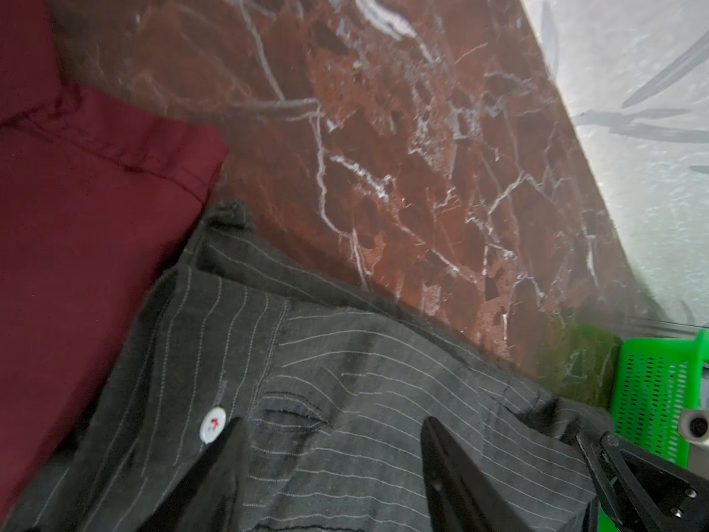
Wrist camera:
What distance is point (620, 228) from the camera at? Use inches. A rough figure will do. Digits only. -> 22
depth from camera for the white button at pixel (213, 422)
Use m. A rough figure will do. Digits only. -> 0.11
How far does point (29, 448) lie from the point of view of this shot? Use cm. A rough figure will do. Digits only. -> 9
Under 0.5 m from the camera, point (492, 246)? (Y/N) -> Y.
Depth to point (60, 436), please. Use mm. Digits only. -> 92
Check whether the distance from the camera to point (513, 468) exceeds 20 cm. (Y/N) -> Y.
